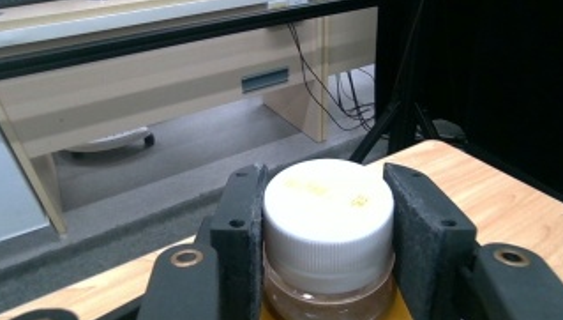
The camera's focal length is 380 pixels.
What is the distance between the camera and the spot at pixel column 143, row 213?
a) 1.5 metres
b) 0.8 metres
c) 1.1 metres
a

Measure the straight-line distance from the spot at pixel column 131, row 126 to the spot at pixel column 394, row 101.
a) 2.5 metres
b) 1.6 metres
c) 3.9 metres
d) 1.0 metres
d

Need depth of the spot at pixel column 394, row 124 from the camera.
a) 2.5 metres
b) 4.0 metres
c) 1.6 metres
c

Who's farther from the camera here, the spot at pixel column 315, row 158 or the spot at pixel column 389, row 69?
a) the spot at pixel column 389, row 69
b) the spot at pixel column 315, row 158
b

